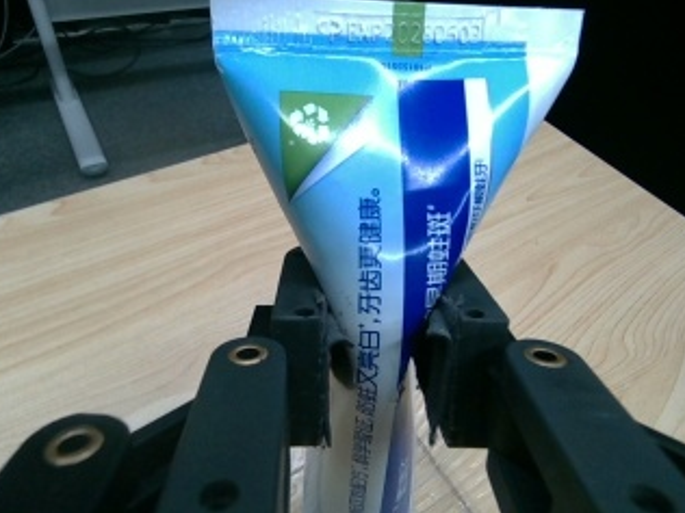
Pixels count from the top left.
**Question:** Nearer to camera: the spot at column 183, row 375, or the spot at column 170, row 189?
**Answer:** Closer: the spot at column 183, row 375

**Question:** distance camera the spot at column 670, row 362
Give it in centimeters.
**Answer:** Approximately 33 centimetres.

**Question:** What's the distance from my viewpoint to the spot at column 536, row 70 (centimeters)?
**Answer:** Roughly 8 centimetres.

